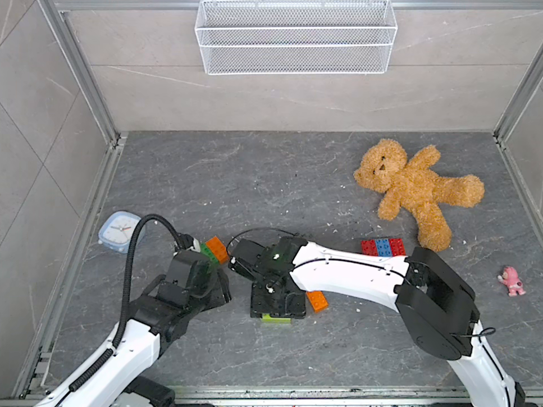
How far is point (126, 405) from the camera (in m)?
0.616
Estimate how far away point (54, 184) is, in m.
0.985
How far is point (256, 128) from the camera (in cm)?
124.5
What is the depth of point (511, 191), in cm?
110.6
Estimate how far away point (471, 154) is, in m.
1.193
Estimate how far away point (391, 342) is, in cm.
85.2
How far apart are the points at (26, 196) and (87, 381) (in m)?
0.548
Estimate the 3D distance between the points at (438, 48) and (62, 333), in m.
1.098
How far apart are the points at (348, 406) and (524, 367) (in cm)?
36.3
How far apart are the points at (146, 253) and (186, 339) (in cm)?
23.8
